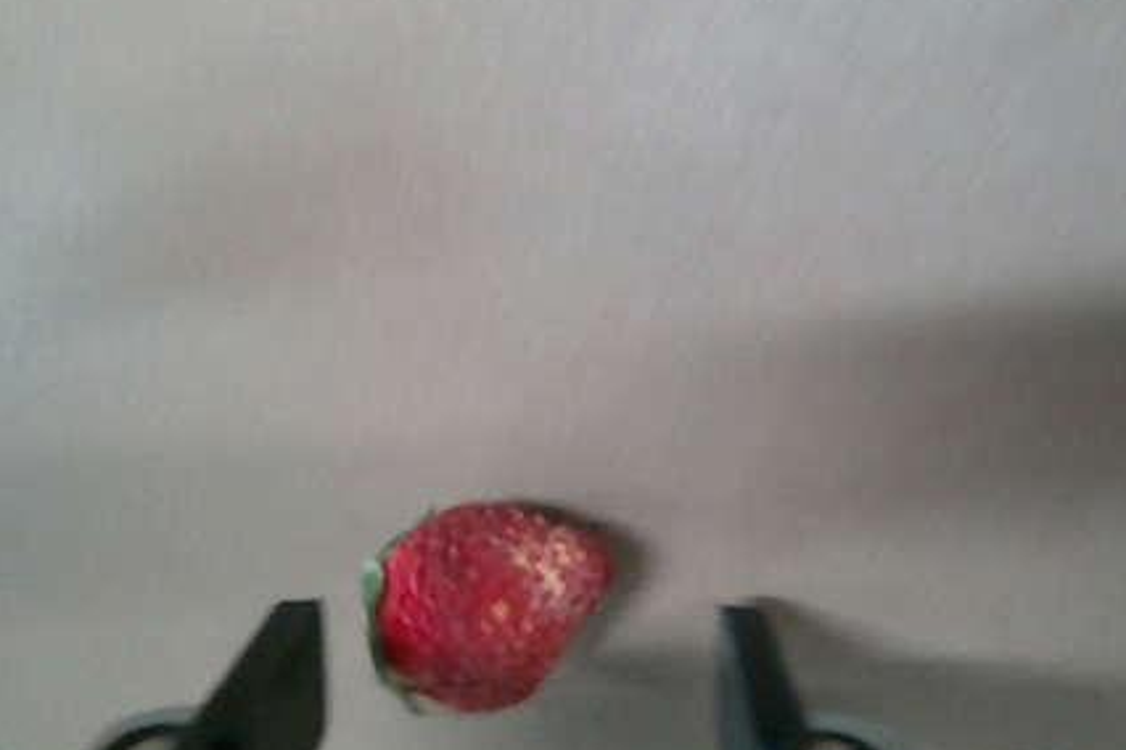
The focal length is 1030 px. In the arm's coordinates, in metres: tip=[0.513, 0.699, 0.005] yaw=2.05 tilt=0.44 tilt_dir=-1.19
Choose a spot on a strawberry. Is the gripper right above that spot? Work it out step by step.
Strawberry: at (485, 592)
Where the gripper would land: (526, 653)
Offset right in the image ≈ -0.001 m
Offset up in the image ≈ 0.013 m
Image right, in the arm's axes = (cos(yaw), sin(yaw)) = (cos(2.05), sin(2.05)) = (-0.461, 0.887)
Image up, in the arm's axes = (-sin(yaw), cos(yaw)) = (-0.887, -0.461)
Move = offset right × image right + offset up × image up = -0.001 × (-0.461, 0.887) + 0.013 × (-0.887, -0.461) = (-0.011, -0.007) m
Goal = tip + move = (0.513, 0.699) + (-0.011, -0.007) = (0.502, 0.692) m
Distance to move = √((-0.011)² + (-0.007)²) = 0.013 m
Lined up (within 0.02 m)? 0.013 < 0.02, so yes
